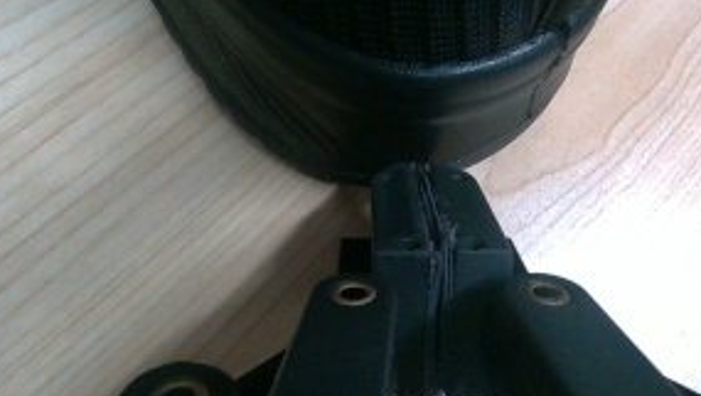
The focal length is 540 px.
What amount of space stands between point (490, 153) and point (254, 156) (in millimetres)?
53

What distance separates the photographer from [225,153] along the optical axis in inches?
4.57

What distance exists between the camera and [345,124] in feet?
0.316

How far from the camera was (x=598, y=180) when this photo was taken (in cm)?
12.6

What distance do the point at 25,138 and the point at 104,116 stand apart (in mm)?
16

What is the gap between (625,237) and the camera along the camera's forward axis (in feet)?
0.399

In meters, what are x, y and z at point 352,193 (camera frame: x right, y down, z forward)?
(0.001, -0.001, 0.116)

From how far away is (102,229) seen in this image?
0.353 feet

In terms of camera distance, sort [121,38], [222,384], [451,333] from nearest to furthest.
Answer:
[222,384] → [451,333] → [121,38]

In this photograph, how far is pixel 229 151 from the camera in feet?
0.382

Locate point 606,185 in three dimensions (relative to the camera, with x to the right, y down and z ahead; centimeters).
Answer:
(6.1, -0.3, 12.5)

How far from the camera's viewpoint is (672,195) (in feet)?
0.416

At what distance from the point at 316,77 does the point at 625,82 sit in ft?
0.305

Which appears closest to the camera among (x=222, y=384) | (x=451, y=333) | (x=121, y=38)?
(x=222, y=384)

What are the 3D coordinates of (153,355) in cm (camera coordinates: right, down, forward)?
(-3.7, 2.9, 10.1)

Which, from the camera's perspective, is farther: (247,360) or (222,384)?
(247,360)

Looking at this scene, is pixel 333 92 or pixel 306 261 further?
pixel 306 261

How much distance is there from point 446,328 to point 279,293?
0.130ft

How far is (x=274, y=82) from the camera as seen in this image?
9.3cm

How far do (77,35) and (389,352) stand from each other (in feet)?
0.339

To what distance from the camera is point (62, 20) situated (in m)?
0.122
